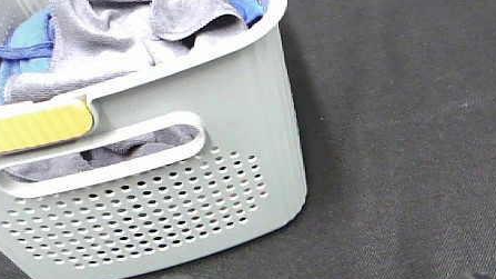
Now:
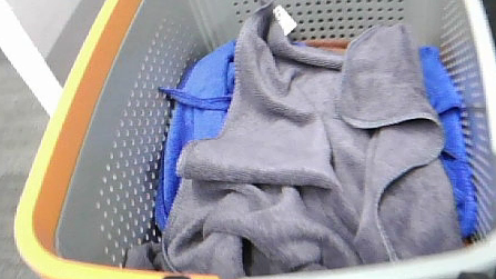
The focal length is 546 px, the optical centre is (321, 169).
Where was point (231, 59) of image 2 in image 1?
[50, 15]
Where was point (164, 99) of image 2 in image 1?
out of view
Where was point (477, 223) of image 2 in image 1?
hidden
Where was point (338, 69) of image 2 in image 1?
[150, 0]
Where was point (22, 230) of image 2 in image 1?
out of view
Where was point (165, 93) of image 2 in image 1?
out of view
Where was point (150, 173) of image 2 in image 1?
out of view
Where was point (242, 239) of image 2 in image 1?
hidden
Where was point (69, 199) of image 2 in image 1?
out of view
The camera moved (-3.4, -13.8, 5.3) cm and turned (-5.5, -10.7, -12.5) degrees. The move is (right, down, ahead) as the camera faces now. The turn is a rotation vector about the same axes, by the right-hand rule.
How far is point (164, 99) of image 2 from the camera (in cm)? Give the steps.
Same point in image 1: out of view, so can't triangulate
Depth: about 45.5 cm
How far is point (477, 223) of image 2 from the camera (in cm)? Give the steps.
Same point in image 1: hidden, so can't triangulate
Depth: about 37.8 cm
